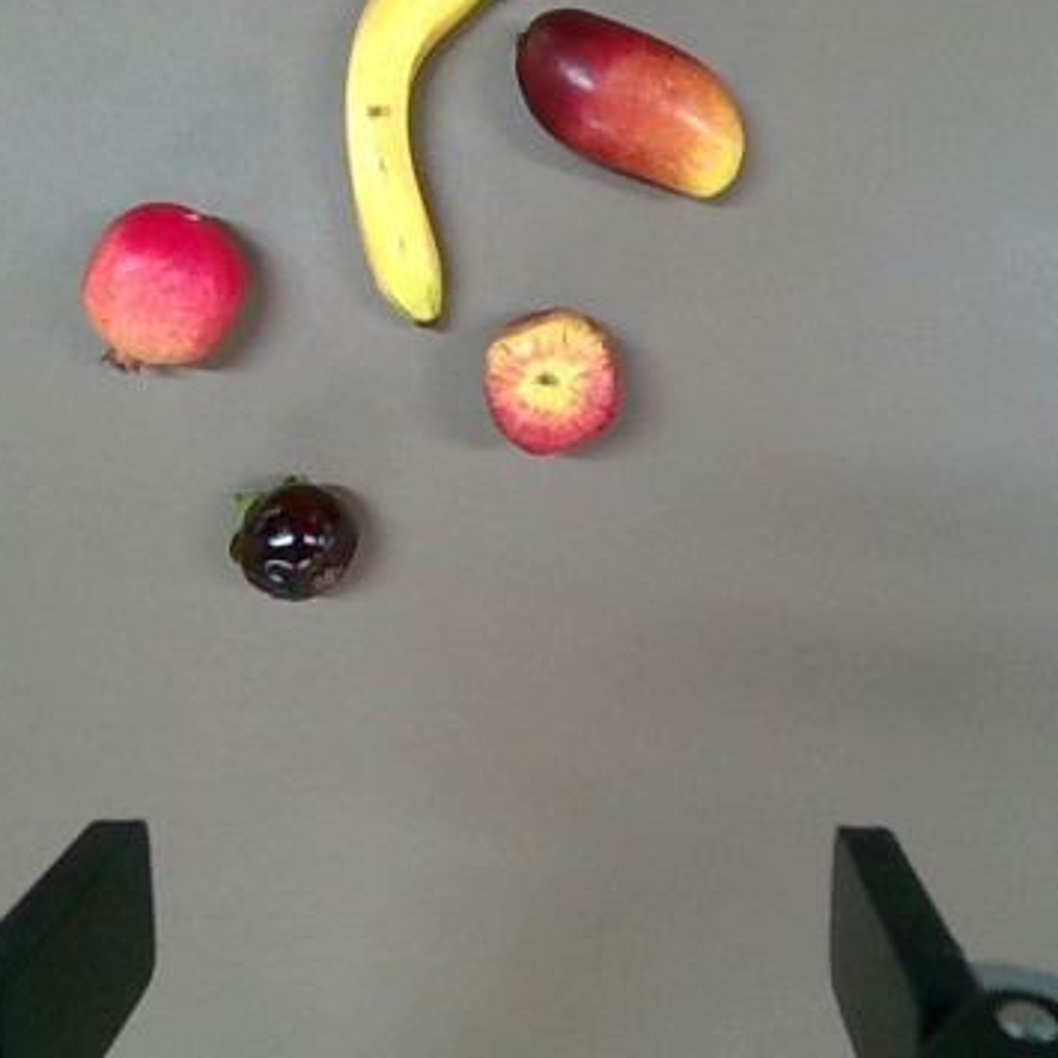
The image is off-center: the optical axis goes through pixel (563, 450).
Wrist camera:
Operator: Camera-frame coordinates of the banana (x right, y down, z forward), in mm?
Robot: [-84, -157, 565]
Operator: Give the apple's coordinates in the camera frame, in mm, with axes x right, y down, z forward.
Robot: [-4, -31, 551]
